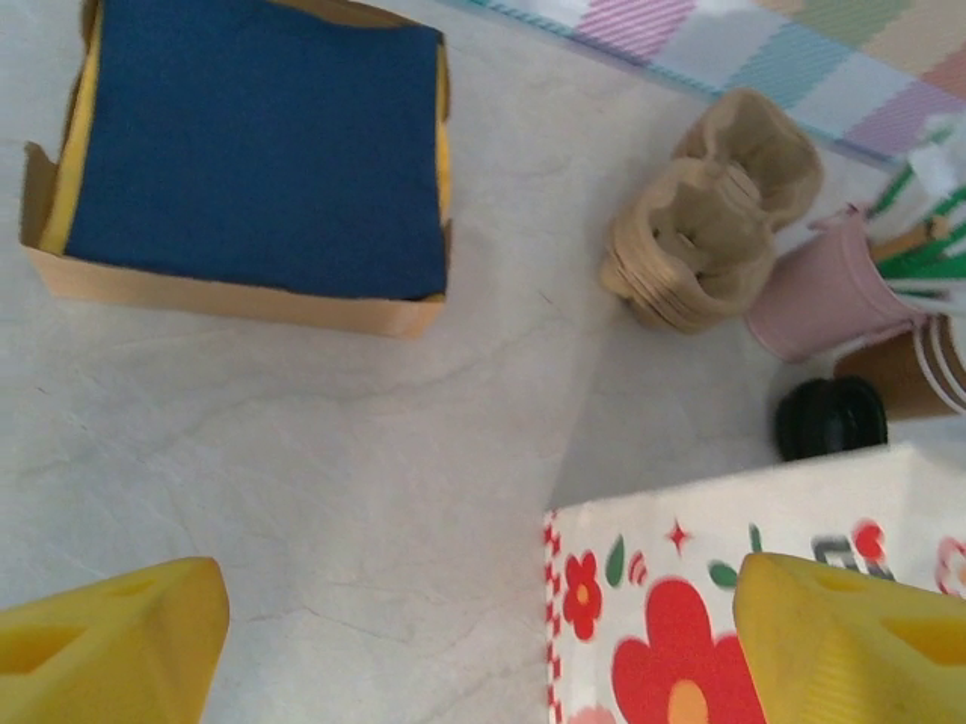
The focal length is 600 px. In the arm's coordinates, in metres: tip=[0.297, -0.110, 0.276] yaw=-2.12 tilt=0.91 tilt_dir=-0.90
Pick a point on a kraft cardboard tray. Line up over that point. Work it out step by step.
Kraft cardboard tray: at (227, 294)
Spot straight below the gripper: (284, 598)
Offset right in the picture ≈ -0.050 m
Offset up in the picture ≈ 0.151 m
Picture right, in the arm's axes = (cos(yaw), sin(yaw)) = (cos(-2.12), sin(-2.12)) = (-0.522, -0.853)
Picture up, in the arm's axes = (-sin(yaw), cos(yaw)) = (0.853, -0.522)
Move = offset right × picture right + offset up × picture up = -0.050 × (-0.522, -0.853) + 0.151 × (0.853, -0.522) = (0.155, -0.036) m
Goal = tip + move = (0.297, -0.110) + (0.155, -0.036) = (0.452, -0.146) m
Length of the move = √(0.155² + (-0.036)²) = 0.159 m
Lined up to begin with (within 0.02 m)? 0.159 ≥ 0.02, so no
